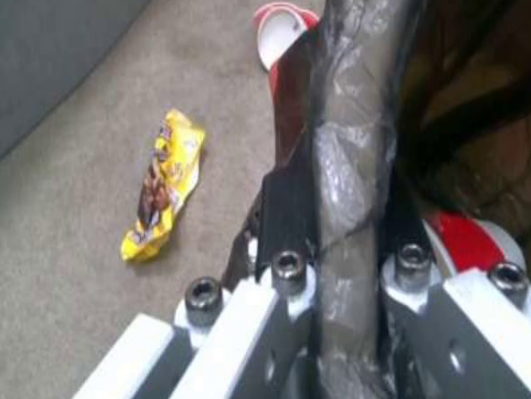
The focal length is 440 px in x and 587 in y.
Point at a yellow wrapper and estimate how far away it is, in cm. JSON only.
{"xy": [171, 179], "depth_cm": 59.7}
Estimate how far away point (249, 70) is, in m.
0.79
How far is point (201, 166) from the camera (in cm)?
65.2
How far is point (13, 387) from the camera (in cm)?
45.7
